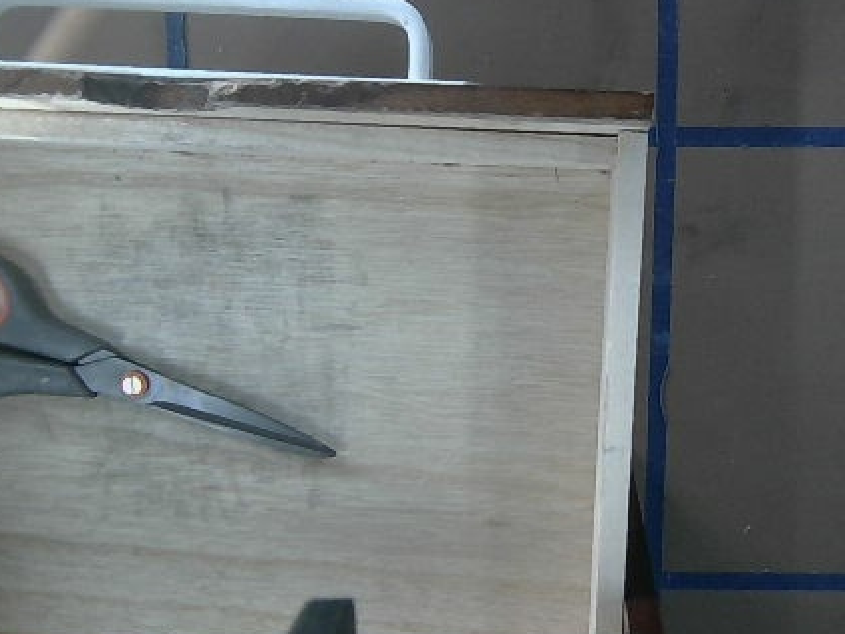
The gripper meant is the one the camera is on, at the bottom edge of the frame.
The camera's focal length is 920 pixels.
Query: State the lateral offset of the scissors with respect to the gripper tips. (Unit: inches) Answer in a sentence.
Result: Lining my fingers up with the scissors takes a sideways move of 9.0 inches to the left.
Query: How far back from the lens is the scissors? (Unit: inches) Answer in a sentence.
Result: The scissors sit 13.9 inches from the camera.
